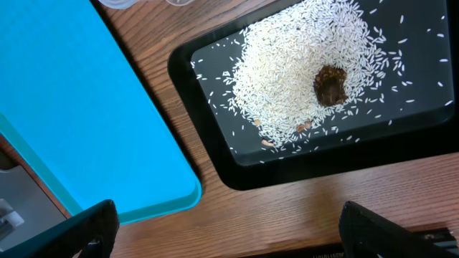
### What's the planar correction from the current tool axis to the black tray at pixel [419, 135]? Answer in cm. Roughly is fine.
Go 21 centimetres right and 4 centimetres down.

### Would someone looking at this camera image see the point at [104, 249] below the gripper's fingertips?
Yes.

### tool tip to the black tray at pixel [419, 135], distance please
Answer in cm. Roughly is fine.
Close to 26 centimetres.

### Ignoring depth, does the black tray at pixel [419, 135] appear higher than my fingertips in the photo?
Yes.

